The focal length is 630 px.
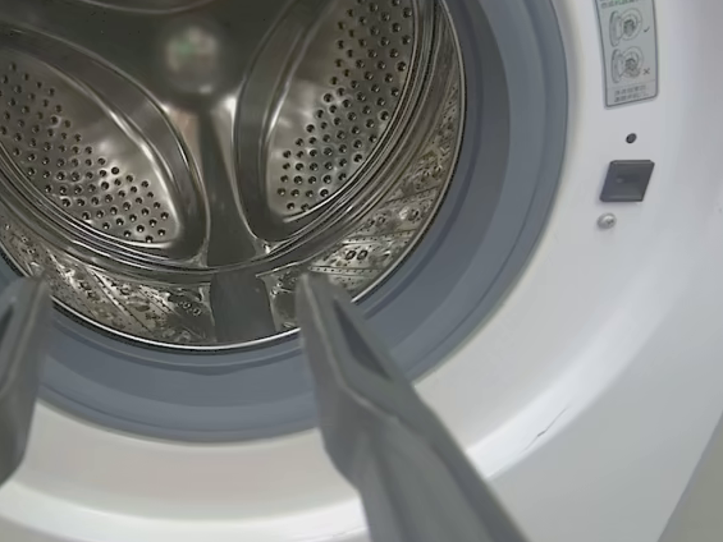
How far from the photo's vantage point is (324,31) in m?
0.67

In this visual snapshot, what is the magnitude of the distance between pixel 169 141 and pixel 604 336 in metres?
0.46

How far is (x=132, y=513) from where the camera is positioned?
40.1 centimetres

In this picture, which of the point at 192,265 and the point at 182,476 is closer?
the point at 182,476

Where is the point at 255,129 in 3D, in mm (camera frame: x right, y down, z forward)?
(-115, -156, 688)

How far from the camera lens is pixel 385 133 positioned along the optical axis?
0.74 metres

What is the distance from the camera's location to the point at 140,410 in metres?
0.37

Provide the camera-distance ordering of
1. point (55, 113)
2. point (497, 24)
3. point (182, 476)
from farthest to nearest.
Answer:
point (55, 113) → point (182, 476) → point (497, 24)

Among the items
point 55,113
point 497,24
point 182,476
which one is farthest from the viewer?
point 55,113

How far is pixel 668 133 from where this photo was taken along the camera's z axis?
1.180ft

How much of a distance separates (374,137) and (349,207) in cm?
8.4

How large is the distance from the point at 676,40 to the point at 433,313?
0.575 ft

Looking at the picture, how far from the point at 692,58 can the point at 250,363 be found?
298mm

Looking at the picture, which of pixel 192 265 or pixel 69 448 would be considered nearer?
pixel 69 448

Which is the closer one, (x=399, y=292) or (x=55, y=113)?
(x=399, y=292)

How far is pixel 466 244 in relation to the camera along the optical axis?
38.2cm

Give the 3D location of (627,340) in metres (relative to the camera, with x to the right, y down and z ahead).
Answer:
(0.143, 0.039, 0.402)

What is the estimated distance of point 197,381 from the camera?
409 mm

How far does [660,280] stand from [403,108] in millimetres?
404

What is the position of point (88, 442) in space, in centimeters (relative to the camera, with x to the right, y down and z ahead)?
(-16.8, 11.0, 37.1)

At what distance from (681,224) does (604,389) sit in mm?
101

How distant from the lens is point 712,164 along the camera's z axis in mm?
359

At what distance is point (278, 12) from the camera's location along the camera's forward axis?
0.64 meters
